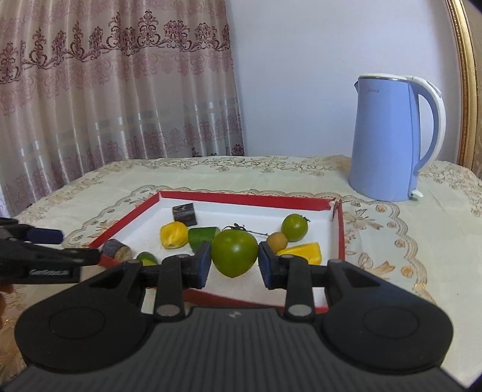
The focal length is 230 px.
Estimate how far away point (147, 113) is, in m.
1.047
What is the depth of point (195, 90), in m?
1.205
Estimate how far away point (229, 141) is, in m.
1.459
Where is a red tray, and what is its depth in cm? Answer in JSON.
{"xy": [247, 199], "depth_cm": 35.8}
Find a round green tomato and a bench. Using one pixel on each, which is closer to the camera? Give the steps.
Round green tomato: pixel (234, 252), depth ≈ 13.1 cm
Bench: pixel (422, 223), depth ≈ 26.6 cm
Depths: 13.1 < 26.6
Answer: round green tomato
